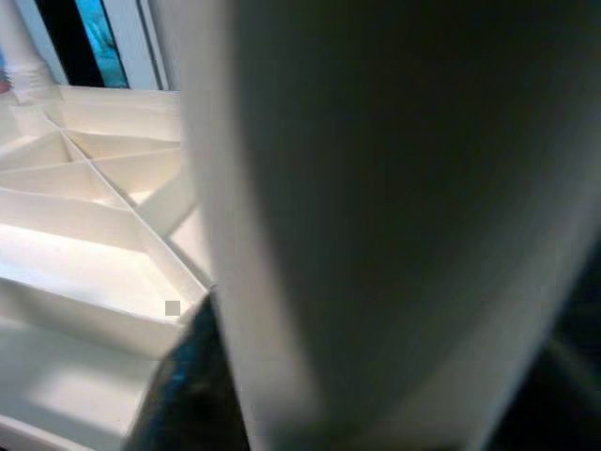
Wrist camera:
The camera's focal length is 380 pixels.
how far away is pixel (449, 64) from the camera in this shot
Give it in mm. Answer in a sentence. Pixel (449, 64) has a depth from the camera of 44 millimeters.
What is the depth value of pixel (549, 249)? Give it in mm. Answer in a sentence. Relative to the camera, pixel (549, 249) sits at a depth of 63 millimeters.
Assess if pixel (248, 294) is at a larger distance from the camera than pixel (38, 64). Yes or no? No
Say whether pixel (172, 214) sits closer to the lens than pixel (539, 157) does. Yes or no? No
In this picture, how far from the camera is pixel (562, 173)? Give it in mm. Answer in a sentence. Pixel (562, 173) has a depth from the camera of 59 millimeters.
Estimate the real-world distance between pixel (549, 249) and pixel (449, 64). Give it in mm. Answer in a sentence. The Euclidean distance from pixel (549, 249) to pixel (449, 64) measures 39 millimeters.
